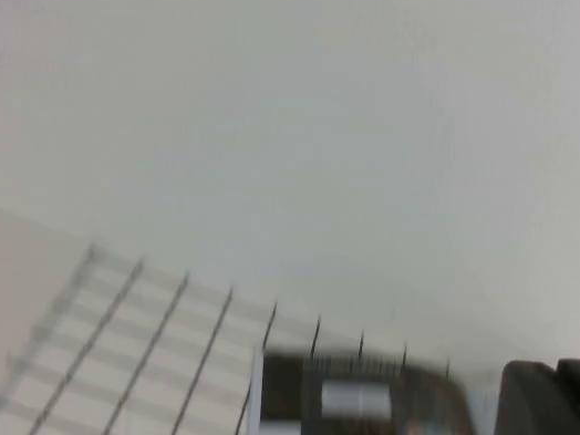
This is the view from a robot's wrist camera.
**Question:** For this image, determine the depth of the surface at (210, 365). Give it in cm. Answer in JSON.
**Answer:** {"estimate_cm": 62}

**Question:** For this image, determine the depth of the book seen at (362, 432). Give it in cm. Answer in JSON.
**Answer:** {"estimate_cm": 59}

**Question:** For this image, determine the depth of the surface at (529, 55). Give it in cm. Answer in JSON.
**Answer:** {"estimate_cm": 48}

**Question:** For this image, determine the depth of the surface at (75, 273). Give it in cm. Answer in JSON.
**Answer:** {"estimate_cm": 66}

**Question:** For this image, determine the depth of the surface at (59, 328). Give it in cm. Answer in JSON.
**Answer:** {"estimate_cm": 60}

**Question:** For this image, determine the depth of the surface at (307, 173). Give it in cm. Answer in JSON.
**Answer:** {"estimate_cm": 59}

